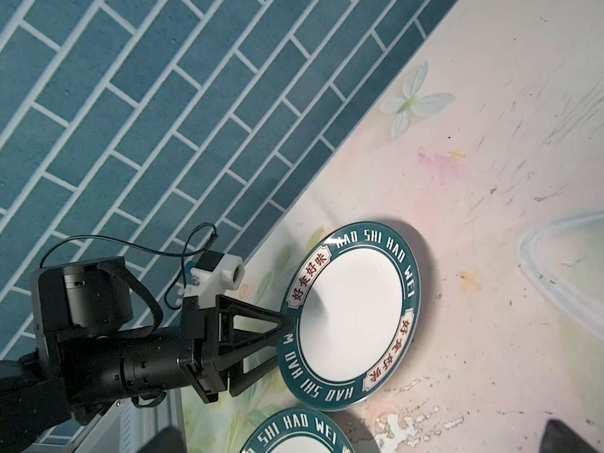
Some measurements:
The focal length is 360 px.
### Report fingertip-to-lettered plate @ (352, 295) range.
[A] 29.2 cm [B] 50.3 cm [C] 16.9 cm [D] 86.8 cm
[A] 29.2 cm

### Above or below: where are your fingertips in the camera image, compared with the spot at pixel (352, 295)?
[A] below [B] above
[A] below

